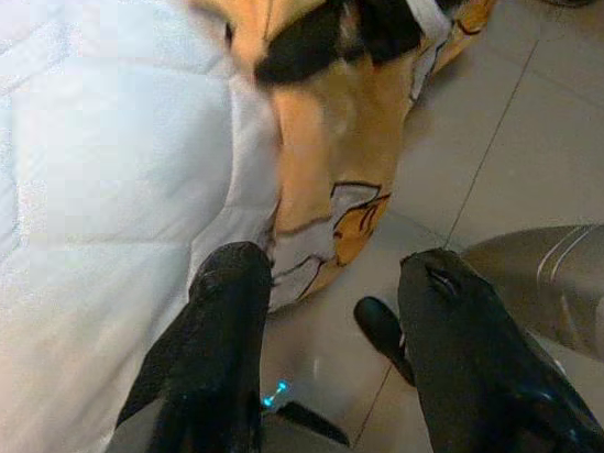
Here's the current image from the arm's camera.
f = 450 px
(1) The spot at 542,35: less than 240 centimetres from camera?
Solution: yes
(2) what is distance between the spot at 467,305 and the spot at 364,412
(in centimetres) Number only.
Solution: 79.8
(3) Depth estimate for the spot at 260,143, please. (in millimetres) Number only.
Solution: 277
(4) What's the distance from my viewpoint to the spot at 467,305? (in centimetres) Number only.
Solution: 7.7
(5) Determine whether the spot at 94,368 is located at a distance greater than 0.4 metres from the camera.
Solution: no
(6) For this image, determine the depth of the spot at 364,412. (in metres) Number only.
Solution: 0.802
